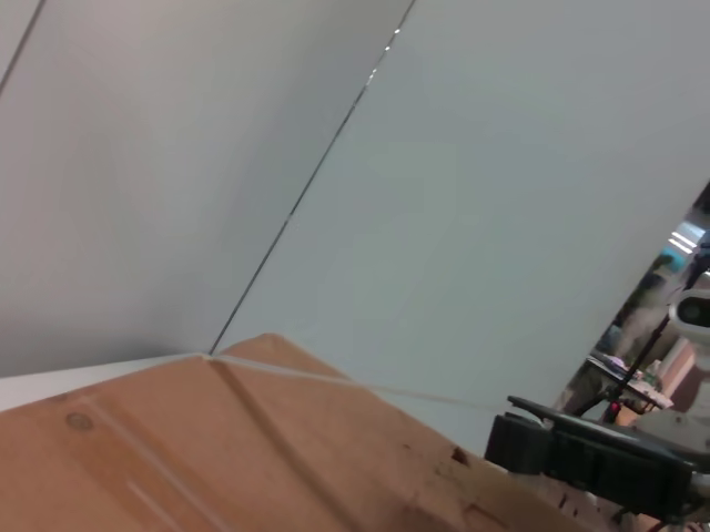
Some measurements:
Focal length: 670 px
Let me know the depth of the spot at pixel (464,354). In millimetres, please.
781 millimetres

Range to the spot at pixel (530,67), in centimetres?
75.2 centimetres

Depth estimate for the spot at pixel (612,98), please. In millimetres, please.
721 millimetres

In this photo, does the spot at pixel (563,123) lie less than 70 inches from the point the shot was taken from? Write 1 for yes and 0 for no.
1

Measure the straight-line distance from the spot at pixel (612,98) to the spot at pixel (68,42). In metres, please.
0.534 metres

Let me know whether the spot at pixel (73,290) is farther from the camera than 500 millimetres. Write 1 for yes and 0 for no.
1

